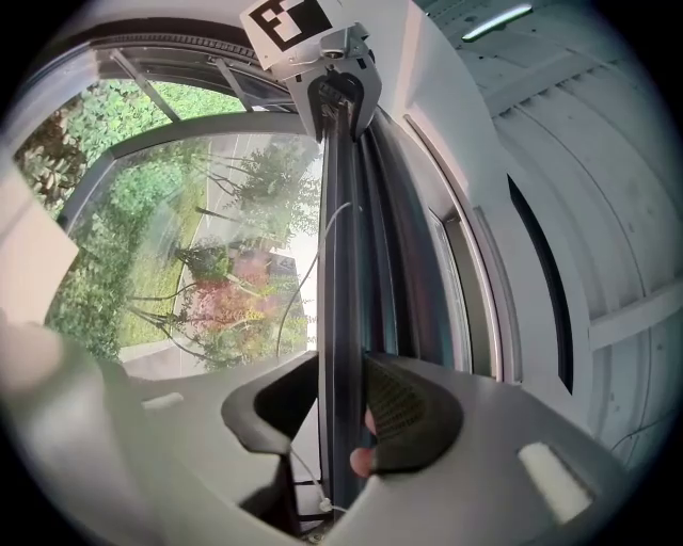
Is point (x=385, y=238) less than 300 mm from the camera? yes
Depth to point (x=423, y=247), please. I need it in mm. 128
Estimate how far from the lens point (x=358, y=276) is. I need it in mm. 127
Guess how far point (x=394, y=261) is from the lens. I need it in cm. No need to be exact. 13
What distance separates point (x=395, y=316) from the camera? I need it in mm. 122
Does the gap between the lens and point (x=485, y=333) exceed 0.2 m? yes
